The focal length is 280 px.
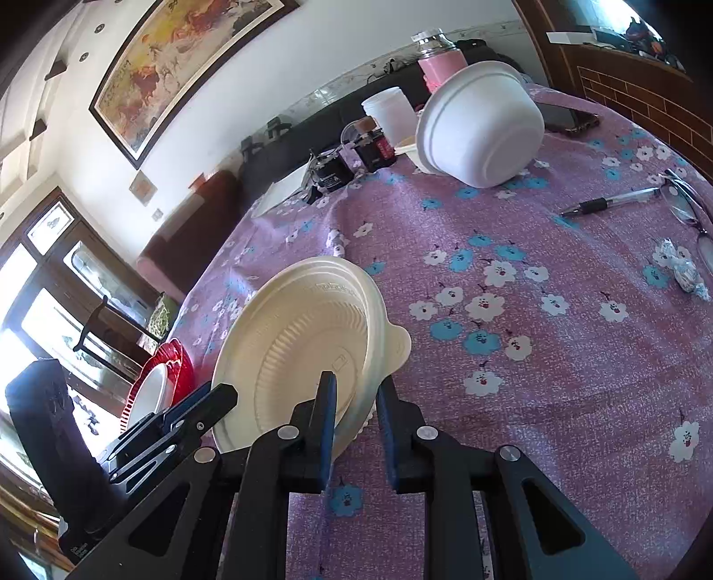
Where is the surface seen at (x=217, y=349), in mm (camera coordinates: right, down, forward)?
(-181, 55, 333)

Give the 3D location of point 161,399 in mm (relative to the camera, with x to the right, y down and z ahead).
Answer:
(-205, 98, 229)

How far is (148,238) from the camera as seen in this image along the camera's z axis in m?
2.326

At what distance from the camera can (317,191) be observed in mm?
481

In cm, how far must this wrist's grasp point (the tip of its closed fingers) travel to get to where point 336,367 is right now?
3.9

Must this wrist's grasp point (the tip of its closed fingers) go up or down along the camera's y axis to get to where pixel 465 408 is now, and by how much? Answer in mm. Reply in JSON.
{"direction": "down", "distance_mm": 20}

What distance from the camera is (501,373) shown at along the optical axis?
0.455 feet

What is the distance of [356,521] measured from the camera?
123mm

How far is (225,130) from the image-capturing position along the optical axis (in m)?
1.501

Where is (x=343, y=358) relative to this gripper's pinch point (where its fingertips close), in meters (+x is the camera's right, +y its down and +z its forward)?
(-0.006, -0.006, 0.036)

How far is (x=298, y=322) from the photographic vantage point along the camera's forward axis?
195 millimetres

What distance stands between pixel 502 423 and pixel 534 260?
4.75 inches

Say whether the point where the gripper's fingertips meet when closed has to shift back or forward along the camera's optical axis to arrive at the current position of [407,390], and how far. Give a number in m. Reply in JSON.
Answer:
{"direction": "forward", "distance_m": 0.038}

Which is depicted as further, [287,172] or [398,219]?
[287,172]

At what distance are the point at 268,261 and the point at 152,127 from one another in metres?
2.238

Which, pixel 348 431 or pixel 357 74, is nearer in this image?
pixel 348 431

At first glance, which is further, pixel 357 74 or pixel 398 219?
pixel 357 74

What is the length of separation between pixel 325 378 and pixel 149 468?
107 millimetres

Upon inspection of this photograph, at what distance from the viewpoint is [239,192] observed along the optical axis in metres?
1.694

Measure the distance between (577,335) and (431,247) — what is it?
14.9cm

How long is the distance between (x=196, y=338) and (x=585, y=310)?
19.27 inches

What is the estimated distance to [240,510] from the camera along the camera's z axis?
0.045 meters

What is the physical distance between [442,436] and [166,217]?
9.496 ft

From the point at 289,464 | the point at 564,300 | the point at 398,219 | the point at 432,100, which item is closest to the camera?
the point at 289,464

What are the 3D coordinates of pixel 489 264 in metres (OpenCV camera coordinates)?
(0.105, -0.033, 0.187)

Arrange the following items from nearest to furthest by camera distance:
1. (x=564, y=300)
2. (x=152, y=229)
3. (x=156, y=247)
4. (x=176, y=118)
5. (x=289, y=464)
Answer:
(x=289, y=464) < (x=564, y=300) < (x=156, y=247) < (x=176, y=118) < (x=152, y=229)

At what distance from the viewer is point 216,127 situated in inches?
58.02
